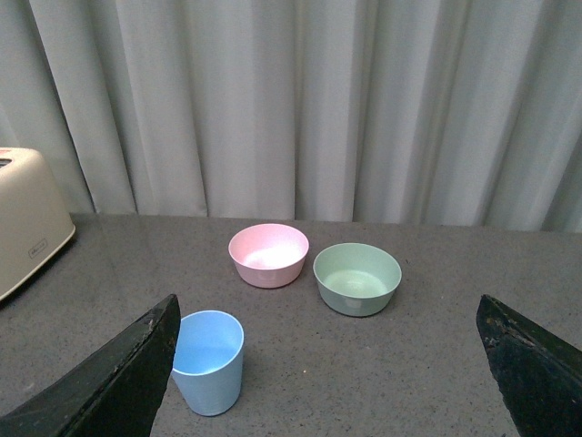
### From the camera, how far is pixel column 45, row 260, in centimeters? Round it.
around 57 centimetres

### between pixel column 564, row 162 and pixel column 159, row 350 which is further from camera
pixel column 564, row 162

### How distant is pixel column 547, row 309 from pixel column 45, row 260, in centimeters? Round it.
around 75 centimetres

### Depth of pixel column 412, row 186 from the viewer, in centimeters? Round it.
around 68 centimetres

### Please identify which of pixel column 564, row 210 and pixel column 5, row 66 is nearest the camera.
pixel column 5, row 66

### how far away is pixel column 159, row 350 from pixel column 412, row 186
Report lengths in centimeters. Round it.
around 65 centimetres

### Estimate the true distance between pixel column 5, row 66 and pixel column 564, row 162. Report lengths in centimeters. Round it.
around 93 centimetres

### What depth would a depth sensor at the camera report for pixel column 547, row 309, in centimeters? Round it.
around 49 centimetres

